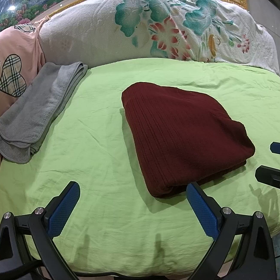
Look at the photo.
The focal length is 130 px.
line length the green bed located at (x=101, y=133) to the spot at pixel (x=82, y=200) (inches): 6.4
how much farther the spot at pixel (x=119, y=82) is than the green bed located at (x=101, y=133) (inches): 5.2
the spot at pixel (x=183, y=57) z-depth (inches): 20.5
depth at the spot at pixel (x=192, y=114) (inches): 9.5
